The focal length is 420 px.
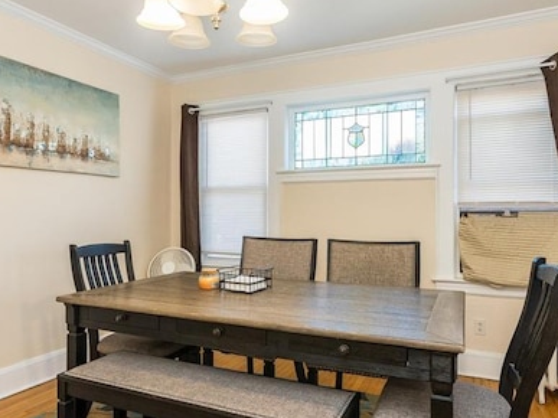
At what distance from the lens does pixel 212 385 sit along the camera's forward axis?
161 centimetres

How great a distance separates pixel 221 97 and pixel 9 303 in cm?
237

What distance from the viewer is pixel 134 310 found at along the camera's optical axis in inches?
71.6

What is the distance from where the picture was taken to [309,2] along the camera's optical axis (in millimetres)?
2660

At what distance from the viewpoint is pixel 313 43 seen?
10.9ft

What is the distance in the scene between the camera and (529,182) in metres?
2.83

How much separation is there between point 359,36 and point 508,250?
186cm

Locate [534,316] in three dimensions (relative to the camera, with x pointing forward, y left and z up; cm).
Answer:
(156, -96, -41)

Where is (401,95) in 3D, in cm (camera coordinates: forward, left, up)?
(324, -94, 86)

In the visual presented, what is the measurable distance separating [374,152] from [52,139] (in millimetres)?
2397

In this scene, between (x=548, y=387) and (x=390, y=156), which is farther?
(x=390, y=156)

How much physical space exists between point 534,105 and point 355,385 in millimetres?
2221

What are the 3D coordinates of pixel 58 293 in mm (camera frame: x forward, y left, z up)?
(3033, 1620, -622)

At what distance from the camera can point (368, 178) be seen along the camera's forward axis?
10.7 feet

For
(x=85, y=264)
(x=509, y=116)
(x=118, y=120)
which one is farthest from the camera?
(x=118, y=120)

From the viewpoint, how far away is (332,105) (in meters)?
3.52

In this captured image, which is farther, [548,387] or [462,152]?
[462,152]

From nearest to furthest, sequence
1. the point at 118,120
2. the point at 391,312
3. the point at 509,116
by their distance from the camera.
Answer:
1. the point at 391,312
2. the point at 509,116
3. the point at 118,120

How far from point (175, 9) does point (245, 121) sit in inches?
84.2

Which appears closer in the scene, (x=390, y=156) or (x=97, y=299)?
(x=97, y=299)

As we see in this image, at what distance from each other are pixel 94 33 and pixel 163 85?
36.7 inches

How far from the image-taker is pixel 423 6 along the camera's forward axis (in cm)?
274

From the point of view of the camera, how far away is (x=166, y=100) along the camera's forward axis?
13.4 feet
